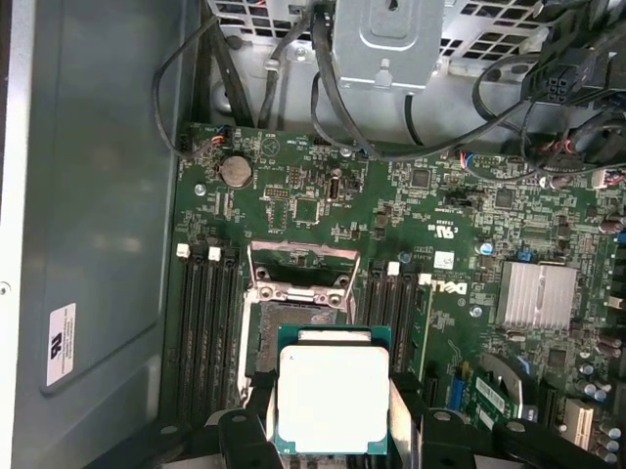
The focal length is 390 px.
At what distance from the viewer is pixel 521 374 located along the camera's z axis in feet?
0.68

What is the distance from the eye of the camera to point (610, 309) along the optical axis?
0.27m

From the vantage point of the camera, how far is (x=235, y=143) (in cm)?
26.2

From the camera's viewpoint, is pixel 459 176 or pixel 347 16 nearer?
pixel 347 16

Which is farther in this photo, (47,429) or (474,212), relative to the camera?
(474,212)

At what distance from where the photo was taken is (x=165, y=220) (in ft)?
0.84

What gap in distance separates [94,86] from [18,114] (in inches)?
2.12

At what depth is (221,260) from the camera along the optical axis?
0.854 ft

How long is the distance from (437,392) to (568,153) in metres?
0.19

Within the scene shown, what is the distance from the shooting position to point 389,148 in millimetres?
260

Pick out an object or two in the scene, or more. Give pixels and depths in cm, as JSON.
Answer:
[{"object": "cpu", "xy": [332, 399], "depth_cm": 14.3}]

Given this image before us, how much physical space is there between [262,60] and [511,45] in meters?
0.16

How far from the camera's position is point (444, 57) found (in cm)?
26.5

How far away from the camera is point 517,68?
0.883 feet

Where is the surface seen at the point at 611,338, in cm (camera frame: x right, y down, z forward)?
(20.9, 6.9, 26.7)

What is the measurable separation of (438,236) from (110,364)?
0.702 feet

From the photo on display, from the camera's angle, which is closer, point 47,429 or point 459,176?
point 47,429

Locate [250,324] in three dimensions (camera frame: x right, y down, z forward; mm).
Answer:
(-43, 59, 268)
